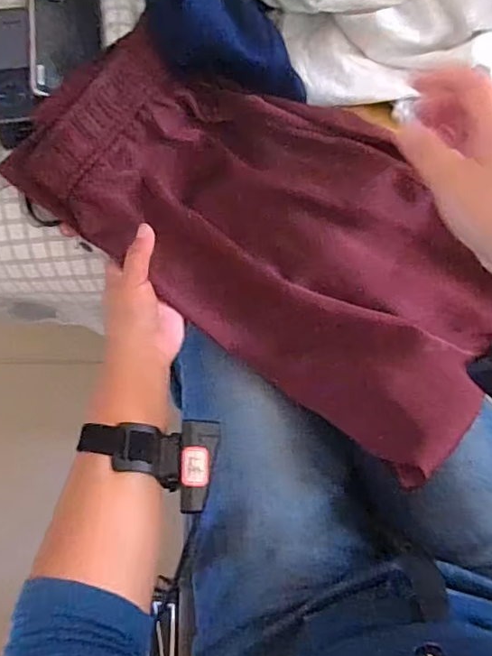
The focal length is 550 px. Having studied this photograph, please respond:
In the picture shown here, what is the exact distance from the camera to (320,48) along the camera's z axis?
0.526m

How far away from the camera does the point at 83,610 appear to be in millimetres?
336

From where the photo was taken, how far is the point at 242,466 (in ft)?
1.710

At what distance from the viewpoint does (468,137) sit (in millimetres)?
334

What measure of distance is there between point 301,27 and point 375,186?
18.0 cm

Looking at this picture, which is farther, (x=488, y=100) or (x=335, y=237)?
(x=335, y=237)

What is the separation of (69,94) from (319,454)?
397mm

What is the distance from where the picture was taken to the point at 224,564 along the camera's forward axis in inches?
19.99

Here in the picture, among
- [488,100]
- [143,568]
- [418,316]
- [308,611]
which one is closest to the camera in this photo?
[488,100]

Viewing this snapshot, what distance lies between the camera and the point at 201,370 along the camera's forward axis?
558 mm

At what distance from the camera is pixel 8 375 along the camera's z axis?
1.378 m

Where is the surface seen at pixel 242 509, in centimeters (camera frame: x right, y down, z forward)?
(-0.4, 16.9, 51.6)

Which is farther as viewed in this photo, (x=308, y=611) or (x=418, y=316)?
(x=418, y=316)

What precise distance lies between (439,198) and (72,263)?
355mm

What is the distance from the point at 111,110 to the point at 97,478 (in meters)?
0.316

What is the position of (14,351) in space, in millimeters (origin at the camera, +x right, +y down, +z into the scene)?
(-586, 60, 1383)

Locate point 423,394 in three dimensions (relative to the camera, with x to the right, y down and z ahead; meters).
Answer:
(0.152, 0.057, 0.480)

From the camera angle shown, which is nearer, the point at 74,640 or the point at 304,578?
the point at 74,640

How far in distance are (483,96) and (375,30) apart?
0.747ft

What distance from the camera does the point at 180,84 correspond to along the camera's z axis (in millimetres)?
500

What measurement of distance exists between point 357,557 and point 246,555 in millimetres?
98

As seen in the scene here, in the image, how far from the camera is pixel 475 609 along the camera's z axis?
42.3cm

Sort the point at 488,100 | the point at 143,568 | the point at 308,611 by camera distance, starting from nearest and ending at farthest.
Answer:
the point at 488,100 < the point at 143,568 < the point at 308,611
